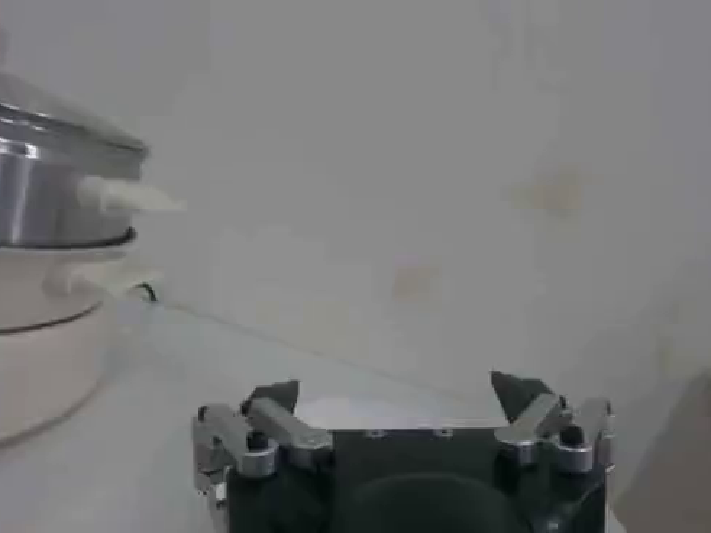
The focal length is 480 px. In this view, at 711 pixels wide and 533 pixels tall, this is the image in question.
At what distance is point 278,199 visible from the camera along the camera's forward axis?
65.3cm

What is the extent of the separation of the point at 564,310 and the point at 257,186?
441mm

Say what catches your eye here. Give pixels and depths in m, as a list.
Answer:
- cover [10, 105]: 0.280 m

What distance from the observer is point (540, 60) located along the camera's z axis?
22.84 inches

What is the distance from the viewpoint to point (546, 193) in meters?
0.60

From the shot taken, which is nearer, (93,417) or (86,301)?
(86,301)

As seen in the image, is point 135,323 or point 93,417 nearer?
point 93,417

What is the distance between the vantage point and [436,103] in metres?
0.60

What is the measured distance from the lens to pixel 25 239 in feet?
0.98

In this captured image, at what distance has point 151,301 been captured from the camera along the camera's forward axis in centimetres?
69.2

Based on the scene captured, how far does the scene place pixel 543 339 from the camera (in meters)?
0.62

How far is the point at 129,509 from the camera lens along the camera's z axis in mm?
323

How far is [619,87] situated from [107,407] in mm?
655

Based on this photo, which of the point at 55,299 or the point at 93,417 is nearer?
the point at 55,299

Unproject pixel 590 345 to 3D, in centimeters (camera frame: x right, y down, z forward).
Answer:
(31.1, 10.4, 61.7)

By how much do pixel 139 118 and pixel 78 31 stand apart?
0.501 ft

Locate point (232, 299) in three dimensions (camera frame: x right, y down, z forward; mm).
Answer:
(-172, 46, 681)

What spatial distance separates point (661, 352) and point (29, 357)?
682 millimetres
